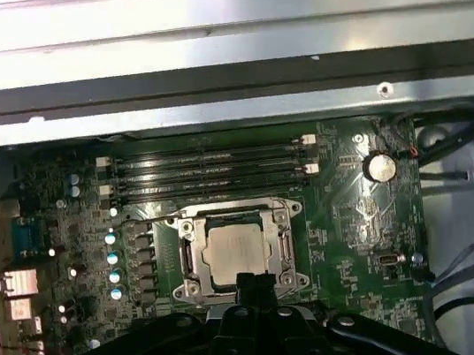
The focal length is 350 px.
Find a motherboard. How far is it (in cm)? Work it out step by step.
Position in the image: (137, 230)
Endpoints: (13, 247), (424, 226)
Apparent size = √((424 - 13)² + (247 - 226)²) = 412 px
True size ≈ 30.5 cm
Distance from the camera = focal length × true size / apparent size = 350 × 30.5 / 412 = 25.9 cm
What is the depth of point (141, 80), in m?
0.114
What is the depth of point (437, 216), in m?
0.276
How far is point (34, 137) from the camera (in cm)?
11.6
